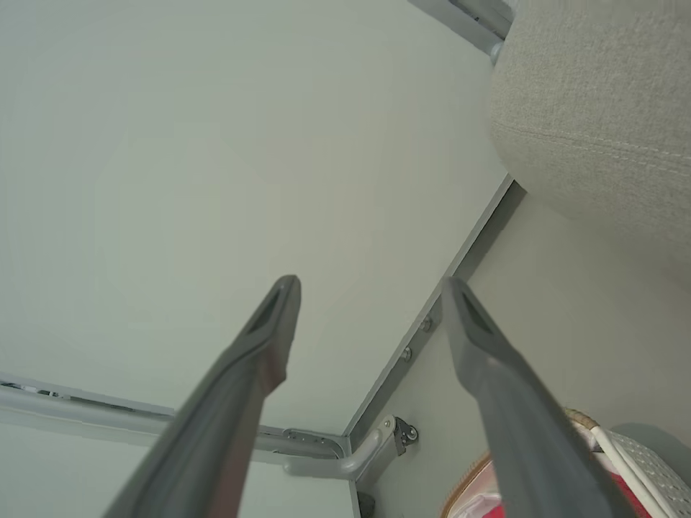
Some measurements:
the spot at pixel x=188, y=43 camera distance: 20.8 inches
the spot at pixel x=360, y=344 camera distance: 32.7 inches
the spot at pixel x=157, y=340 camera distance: 29.4 inches
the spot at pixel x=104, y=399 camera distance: 31.0 inches
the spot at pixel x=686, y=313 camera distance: 15.8 inches
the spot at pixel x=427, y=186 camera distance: 26.7 inches
